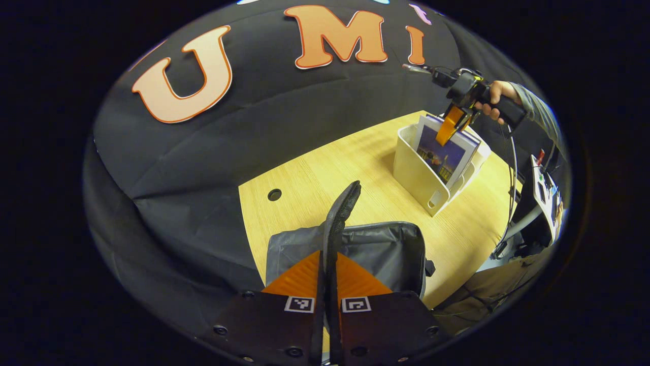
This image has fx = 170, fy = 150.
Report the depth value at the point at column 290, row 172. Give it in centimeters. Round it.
66cm
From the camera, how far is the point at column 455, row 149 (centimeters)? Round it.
27cm
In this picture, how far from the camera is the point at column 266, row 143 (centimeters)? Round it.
57cm
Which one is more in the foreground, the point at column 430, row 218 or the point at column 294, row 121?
The point at column 430, row 218
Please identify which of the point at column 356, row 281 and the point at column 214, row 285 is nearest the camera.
The point at column 356, row 281
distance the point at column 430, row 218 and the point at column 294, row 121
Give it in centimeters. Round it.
59cm
